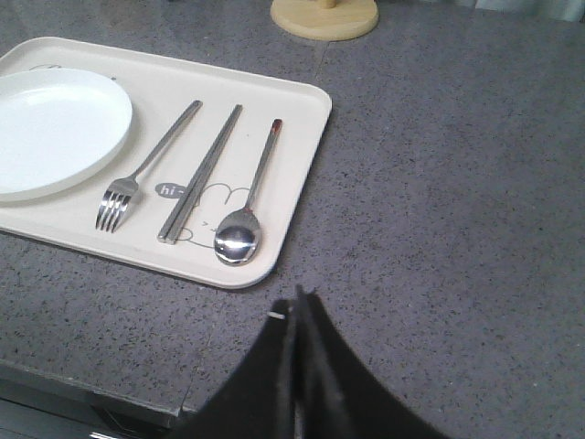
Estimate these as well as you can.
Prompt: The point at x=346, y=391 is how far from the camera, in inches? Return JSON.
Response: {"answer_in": 2.8}

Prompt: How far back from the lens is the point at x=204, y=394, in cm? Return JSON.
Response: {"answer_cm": 29.4}

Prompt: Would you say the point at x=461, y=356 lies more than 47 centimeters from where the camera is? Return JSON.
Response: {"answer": false}

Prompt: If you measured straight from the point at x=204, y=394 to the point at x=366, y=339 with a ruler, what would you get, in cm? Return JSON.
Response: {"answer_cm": 11.6}

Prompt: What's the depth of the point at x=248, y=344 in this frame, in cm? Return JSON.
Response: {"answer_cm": 31.6}

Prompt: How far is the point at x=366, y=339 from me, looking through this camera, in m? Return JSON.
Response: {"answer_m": 0.321}

